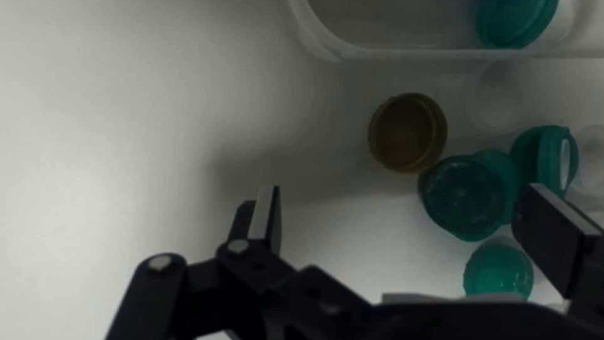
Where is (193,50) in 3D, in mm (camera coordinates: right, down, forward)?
(-47, -52, 186)

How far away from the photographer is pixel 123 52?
17.9 centimetres

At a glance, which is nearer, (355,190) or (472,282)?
(355,190)

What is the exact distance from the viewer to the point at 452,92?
0.728 ft

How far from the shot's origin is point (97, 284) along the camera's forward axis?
19.1 centimetres

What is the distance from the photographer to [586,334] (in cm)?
7.5

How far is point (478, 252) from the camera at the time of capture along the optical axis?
0.777 feet

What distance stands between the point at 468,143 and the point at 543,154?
0.036 metres

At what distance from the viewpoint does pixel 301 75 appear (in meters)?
0.200

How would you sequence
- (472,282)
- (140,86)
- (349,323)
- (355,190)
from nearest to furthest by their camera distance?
(349,323) → (140,86) → (355,190) → (472,282)

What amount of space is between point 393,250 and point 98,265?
5.55 inches

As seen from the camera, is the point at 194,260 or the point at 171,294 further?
the point at 194,260

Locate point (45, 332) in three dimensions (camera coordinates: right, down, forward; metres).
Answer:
(-0.109, 0.069, 0.188)

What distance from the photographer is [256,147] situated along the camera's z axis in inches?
7.84

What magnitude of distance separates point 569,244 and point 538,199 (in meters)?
0.023

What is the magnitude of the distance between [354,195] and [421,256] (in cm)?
5.3

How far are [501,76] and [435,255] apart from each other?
0.104 metres

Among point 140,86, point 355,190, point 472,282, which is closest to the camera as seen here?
point 140,86

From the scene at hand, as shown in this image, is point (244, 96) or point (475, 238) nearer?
point (244, 96)

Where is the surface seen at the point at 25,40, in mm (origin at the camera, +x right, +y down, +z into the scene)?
(-109, -51, 170)

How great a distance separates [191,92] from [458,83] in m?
0.136

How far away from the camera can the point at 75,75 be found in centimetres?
17.6

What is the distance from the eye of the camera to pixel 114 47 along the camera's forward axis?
7.00 inches
